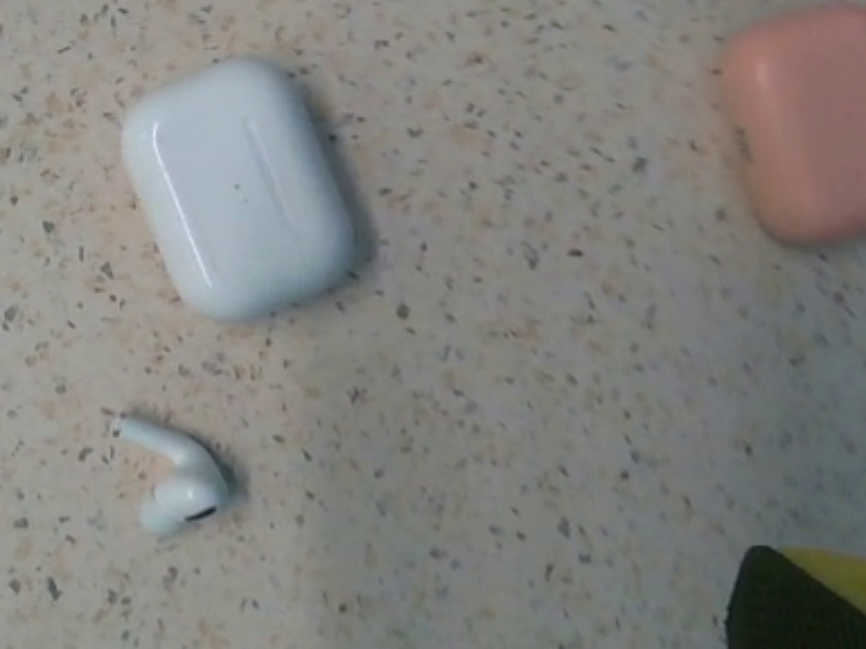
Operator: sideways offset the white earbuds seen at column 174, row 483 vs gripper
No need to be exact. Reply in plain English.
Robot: To line the gripper up with the white earbuds seen at column 174, row 483, it needs to move 37 mm to the left.
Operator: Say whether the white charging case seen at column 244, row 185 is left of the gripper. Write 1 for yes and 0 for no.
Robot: 1
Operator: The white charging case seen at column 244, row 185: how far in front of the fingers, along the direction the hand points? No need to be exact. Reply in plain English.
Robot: Counting only the direction the gripper points, the white charging case seen at column 244, row 185 is ahead of the jaw tips by 122 mm.
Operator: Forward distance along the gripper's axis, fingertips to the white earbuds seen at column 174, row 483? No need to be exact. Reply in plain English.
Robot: Moving straight along its axis, the tool tip reaches the level of the white earbuds seen at column 174, row 483 after 95 mm.
